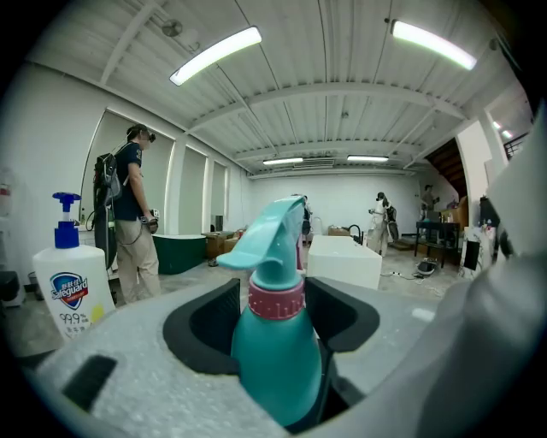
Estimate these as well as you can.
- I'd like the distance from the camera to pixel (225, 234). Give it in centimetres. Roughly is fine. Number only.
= 280
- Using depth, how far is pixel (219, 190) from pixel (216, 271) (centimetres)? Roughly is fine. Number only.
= 253
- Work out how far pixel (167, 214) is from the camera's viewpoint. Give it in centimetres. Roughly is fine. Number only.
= 216
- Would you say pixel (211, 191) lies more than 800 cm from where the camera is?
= no
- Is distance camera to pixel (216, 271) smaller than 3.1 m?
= yes
